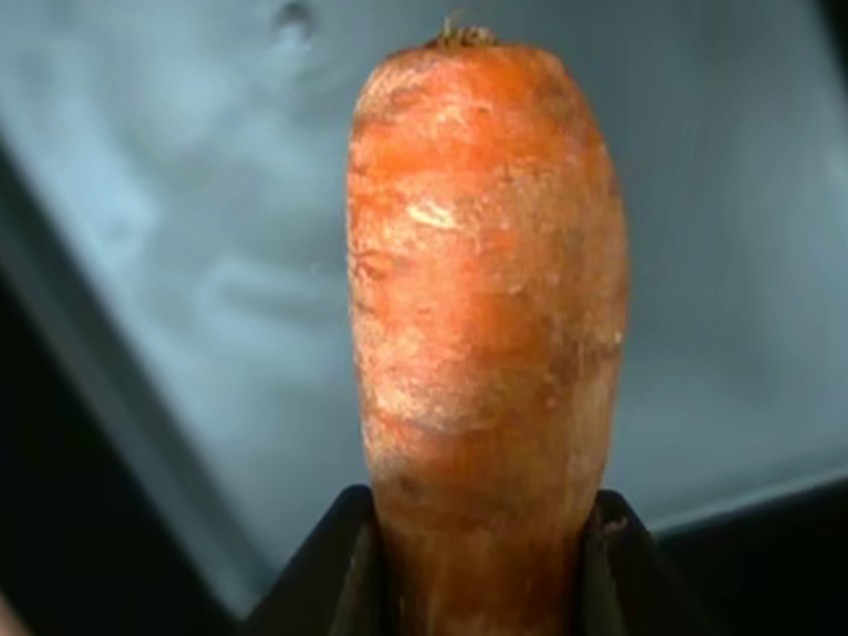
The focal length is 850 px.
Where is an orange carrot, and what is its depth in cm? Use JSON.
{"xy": [482, 187], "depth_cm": 7.4}
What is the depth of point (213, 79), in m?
0.159
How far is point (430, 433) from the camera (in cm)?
7.8
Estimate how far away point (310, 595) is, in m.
0.068
